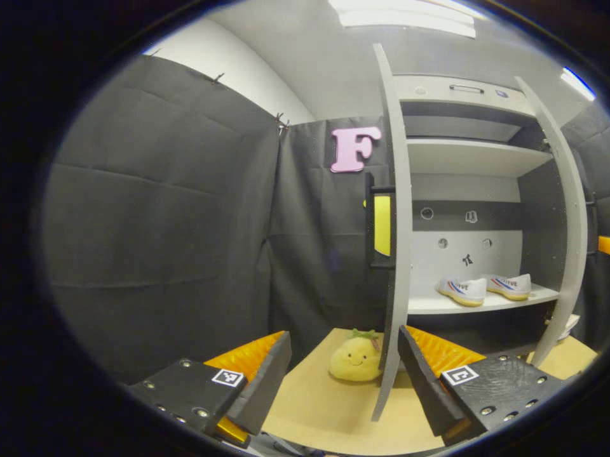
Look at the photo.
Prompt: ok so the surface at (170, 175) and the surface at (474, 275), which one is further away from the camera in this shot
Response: In terms of distance to the camera, between the surface at (170, 175) and the surface at (474, 275) the larger belongs to the surface at (170, 175).

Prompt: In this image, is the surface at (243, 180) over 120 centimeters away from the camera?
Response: no

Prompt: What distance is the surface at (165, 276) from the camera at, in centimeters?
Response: The camera sees the surface at (165, 276) at a depth of 58.6 centimeters.

